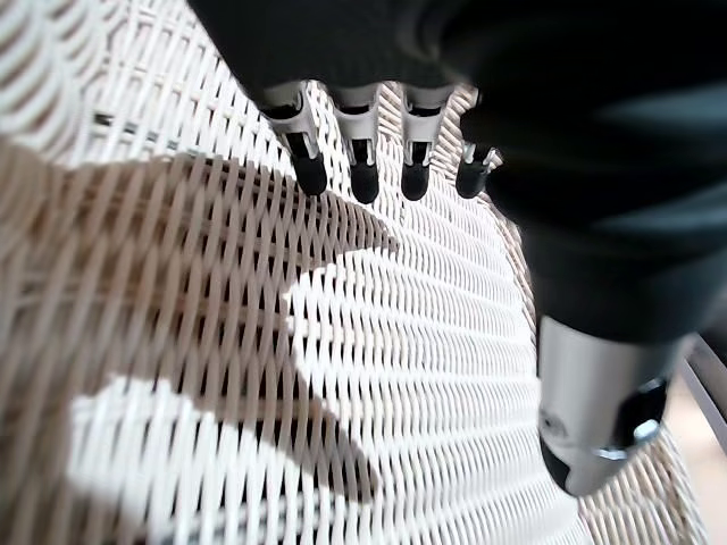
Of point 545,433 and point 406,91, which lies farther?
point 406,91

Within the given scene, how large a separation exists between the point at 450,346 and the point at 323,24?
0.157 m

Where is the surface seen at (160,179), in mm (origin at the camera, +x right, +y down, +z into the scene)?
(-70, -38, 118)

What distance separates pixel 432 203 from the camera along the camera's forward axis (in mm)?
232

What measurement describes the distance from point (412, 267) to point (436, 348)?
0.148ft

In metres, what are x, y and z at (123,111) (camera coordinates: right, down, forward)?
(-0.082, -0.060, 0.118)

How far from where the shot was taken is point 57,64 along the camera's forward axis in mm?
103

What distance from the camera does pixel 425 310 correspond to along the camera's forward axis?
187 mm

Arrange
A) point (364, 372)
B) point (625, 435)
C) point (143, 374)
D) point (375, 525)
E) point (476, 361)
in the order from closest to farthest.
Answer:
point (625, 435) → point (143, 374) → point (375, 525) → point (364, 372) → point (476, 361)

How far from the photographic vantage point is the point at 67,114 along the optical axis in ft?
0.341

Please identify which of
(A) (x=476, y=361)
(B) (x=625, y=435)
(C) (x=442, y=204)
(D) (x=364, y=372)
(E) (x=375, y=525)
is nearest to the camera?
(B) (x=625, y=435)

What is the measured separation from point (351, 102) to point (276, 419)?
0.336 feet

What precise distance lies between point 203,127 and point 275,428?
11.4 cm

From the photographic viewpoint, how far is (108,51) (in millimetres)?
121

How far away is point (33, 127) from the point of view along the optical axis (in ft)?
0.308

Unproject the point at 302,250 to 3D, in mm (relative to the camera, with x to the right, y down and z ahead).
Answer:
(-28, -18, 147)

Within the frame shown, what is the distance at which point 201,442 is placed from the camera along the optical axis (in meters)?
0.098

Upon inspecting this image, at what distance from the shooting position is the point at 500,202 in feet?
0.207

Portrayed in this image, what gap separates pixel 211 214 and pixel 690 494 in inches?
11.29

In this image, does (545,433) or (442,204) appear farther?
(442,204)

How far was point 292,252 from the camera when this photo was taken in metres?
0.143

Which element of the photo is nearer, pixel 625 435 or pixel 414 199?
pixel 625 435

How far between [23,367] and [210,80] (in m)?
0.123
